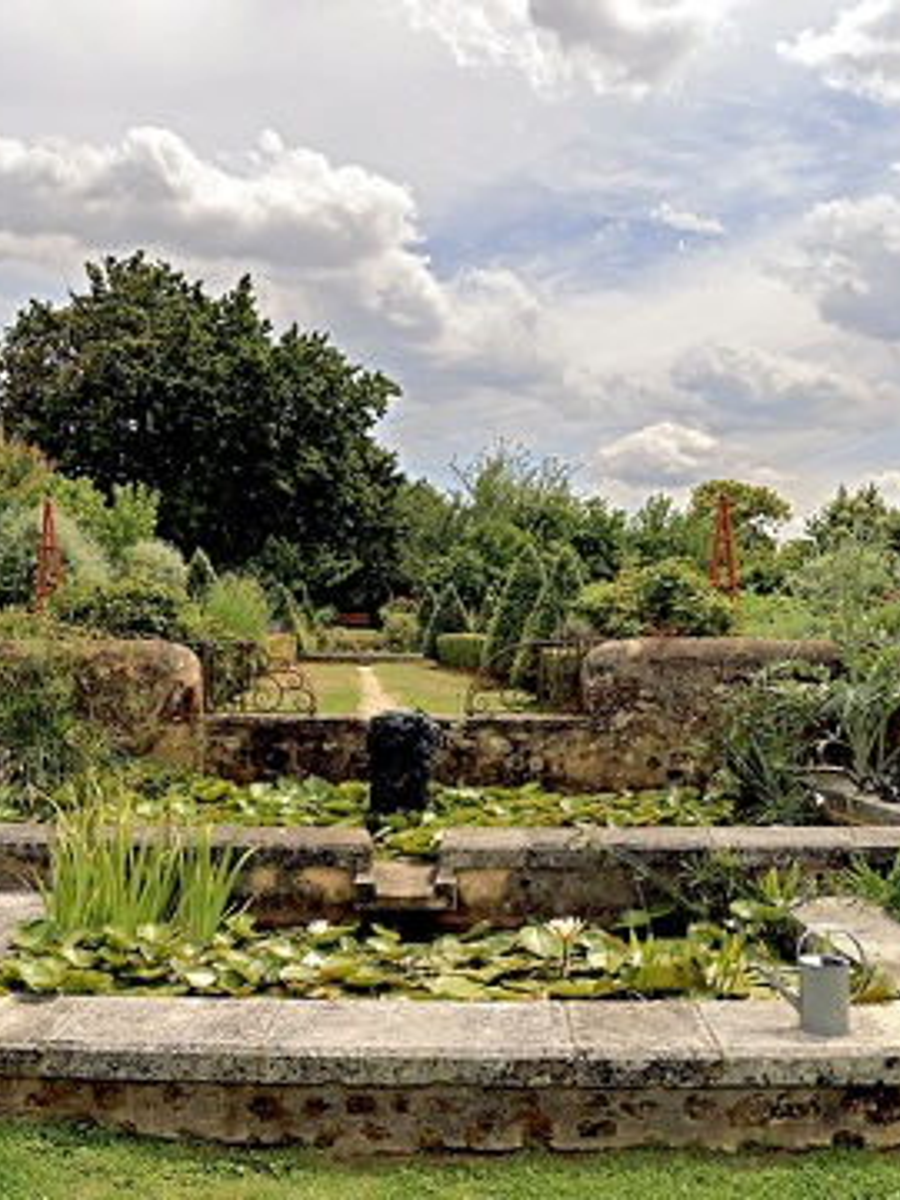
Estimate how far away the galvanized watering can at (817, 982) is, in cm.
339.8
